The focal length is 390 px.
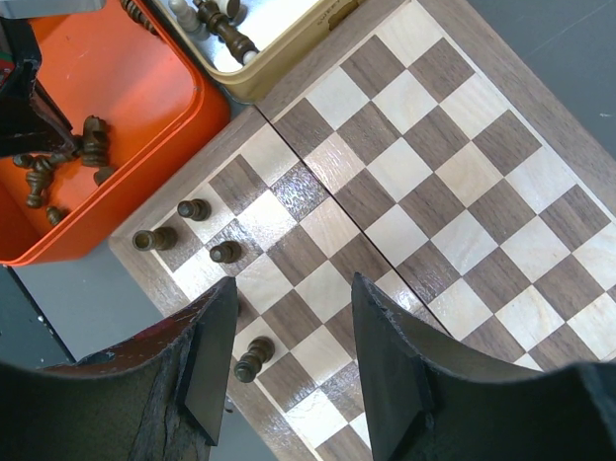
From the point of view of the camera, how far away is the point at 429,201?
0.245 meters

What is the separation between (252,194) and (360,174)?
72 mm

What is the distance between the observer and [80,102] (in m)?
0.298

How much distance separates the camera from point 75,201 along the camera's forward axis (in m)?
0.299

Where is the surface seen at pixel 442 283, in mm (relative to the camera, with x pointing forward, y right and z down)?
(245, 85, 34)

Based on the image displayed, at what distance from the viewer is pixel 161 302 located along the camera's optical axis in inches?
10.58

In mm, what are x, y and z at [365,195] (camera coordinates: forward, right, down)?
(250, 37, -22)

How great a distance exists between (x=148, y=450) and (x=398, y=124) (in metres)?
0.227

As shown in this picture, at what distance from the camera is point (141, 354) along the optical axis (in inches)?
2.98

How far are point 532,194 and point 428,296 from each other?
0.089 metres

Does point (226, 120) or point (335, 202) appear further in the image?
point (226, 120)

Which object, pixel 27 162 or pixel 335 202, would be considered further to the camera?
pixel 27 162

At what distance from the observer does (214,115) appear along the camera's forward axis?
256 millimetres

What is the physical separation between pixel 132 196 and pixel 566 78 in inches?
12.03

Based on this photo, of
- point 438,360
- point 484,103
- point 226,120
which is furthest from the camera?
point 226,120

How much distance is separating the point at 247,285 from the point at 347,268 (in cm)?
6.8

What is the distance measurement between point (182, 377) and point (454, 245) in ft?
0.671

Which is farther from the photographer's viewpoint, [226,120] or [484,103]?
[226,120]

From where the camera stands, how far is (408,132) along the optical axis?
0.808 ft

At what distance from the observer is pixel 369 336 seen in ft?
0.365

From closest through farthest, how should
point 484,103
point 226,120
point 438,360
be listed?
point 438,360, point 484,103, point 226,120

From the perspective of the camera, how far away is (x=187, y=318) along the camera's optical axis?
9.9 centimetres

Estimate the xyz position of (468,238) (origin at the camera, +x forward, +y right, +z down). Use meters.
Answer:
(0.243, 0.100, 0.005)
